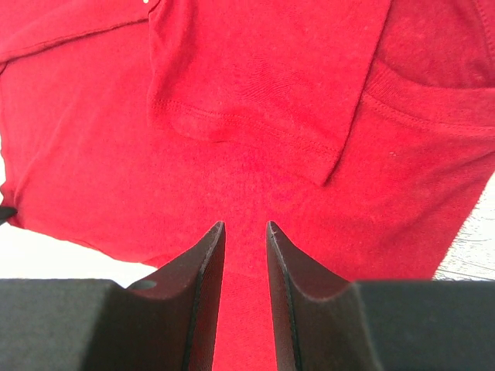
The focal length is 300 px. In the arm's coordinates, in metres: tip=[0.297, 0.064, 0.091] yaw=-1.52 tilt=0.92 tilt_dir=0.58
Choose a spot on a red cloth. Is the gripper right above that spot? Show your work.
Red cloth: at (157, 125)
Going straight down, the gripper lands at: (308, 205)
Gap right in the image: about -0.148 m
Gap up in the image: about 0.062 m
Image right, in the arm's axes = (cos(yaw), sin(yaw)) = (cos(-1.52), sin(-1.52)) = (0.051, -0.999)
Image up, in the arm's axes = (-sin(yaw), cos(yaw)) = (0.999, 0.051)
Move = gap right * image right + gap up * image up = -0.148 * (0.051, -0.999) + 0.062 * (0.999, 0.051) = (0.054, 0.151) m
Target = tip + move = (0.297, 0.064) + (0.054, 0.151) = (0.351, 0.215) m
Distance to move = sqrt(0.054^2 + 0.151^2) = 0.160 m
Lined up (within 0.02 m)? 0.160 >= 0.02, so no
